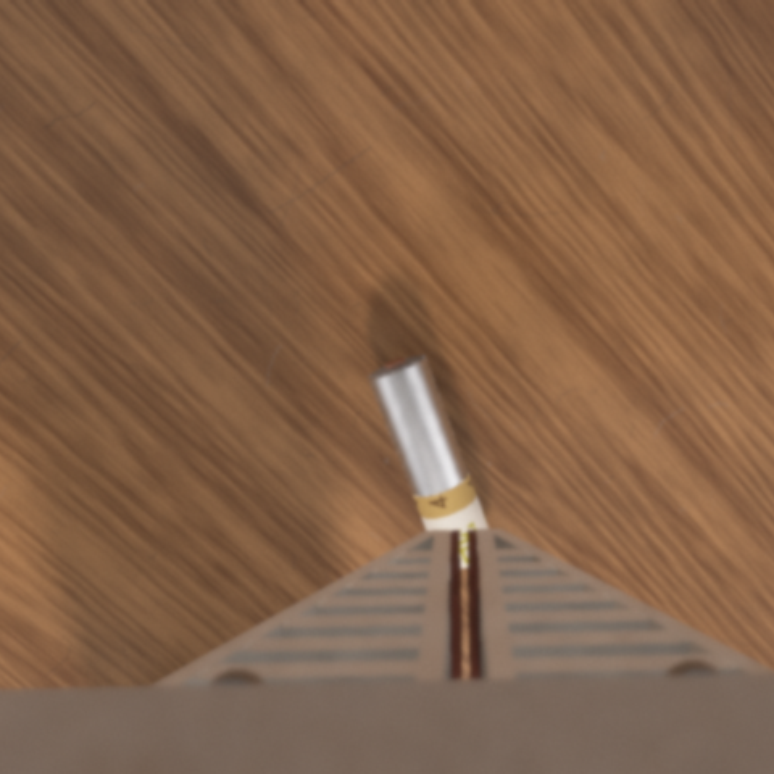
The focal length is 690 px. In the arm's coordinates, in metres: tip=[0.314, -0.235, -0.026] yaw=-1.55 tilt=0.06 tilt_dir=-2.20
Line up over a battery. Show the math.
Battery: at (428, 447)
Spot straight below the gripper: (452, 462)
Error right in the image ~ -0.006 m
Error up in the image ~ 0.004 m
Image right, in the arm's axes = (cos(yaw), sin(yaw)) = (cos(-1.55), sin(-1.55)) = (0.021, -1.000)
Image up, in the arm's axes = (-sin(yaw), cos(yaw)) = (1.000, 0.021)
Move = error right * image right + error up * image up = -0.006 * (0.021, -1.000) + 0.004 * (1.000, 0.021) = (0.004, 0.006) m
Goal = tip + move = (0.314, -0.235) + (0.004, 0.006) = (0.318, -0.229) m
Distance to move = sqrt(0.004**2 + 0.006**2) = 0.007 m
Lined up before moving (within 0.02 m)? 0.007 < 0.02, so yes
